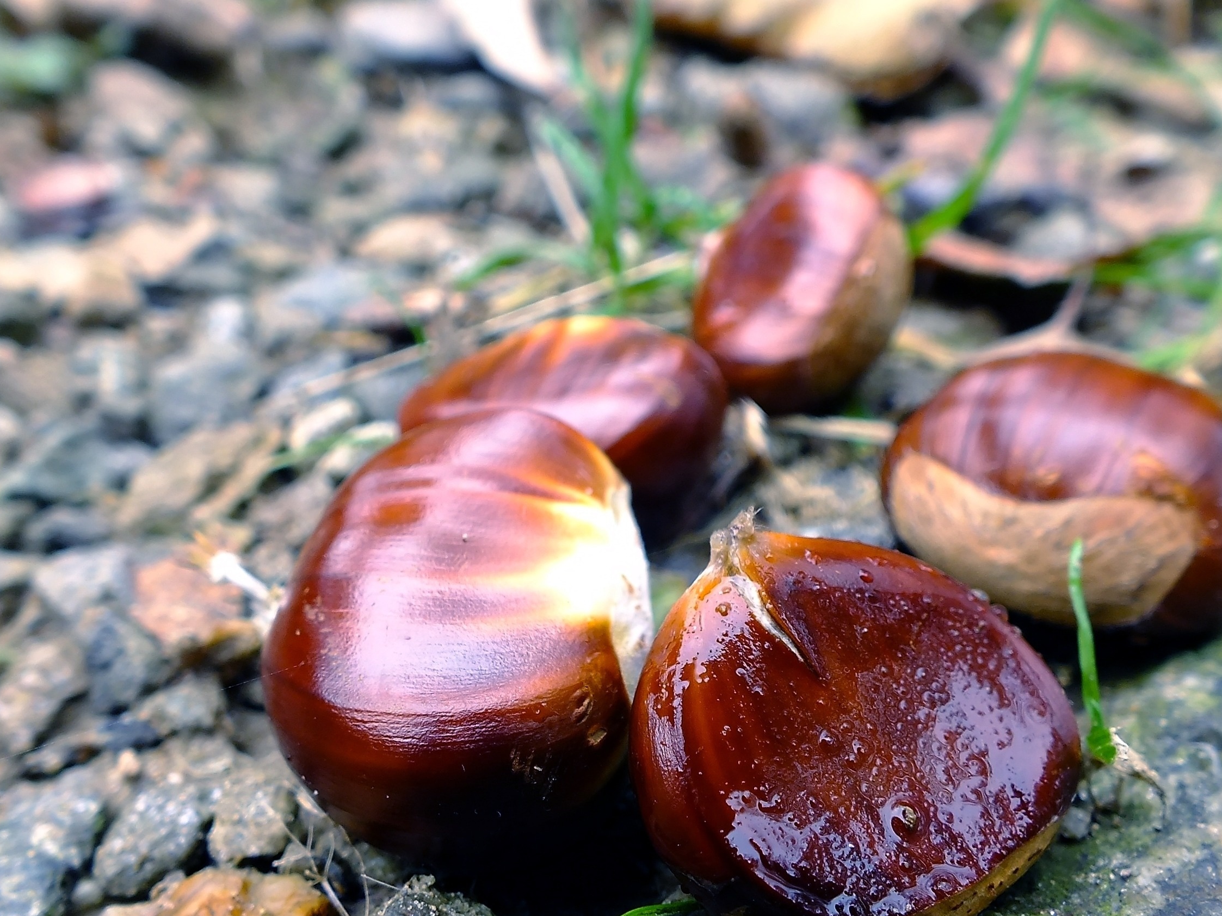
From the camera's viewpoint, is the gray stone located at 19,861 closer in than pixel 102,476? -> yes
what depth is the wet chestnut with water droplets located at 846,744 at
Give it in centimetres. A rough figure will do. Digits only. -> 8
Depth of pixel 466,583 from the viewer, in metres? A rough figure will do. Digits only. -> 0.09
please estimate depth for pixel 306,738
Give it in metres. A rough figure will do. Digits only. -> 0.09
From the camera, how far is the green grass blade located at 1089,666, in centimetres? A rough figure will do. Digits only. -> 9
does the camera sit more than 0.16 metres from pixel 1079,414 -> no
